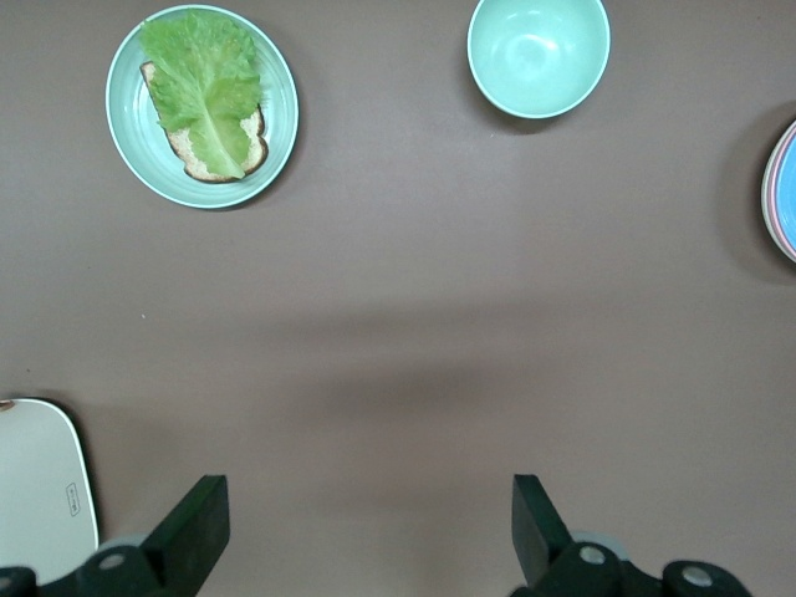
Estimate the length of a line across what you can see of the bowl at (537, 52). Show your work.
Actual size ≈ 13.4 cm
Opposite edges: (468, 59), (607, 59)
Size in pixels = 607 - 468 = 139 px
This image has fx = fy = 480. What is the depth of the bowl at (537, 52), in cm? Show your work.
Distance from the camera = focal length × actual size / size in pixels = 480 × 13.4 / 139 = 46.3 cm
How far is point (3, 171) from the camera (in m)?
0.535
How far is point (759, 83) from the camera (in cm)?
50.7
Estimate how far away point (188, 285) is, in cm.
55.5
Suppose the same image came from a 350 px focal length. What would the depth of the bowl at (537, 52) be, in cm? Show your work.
Distance from the camera = focal length × actual size / size in pixels = 350 × 13.4 / 139 = 33.7 cm
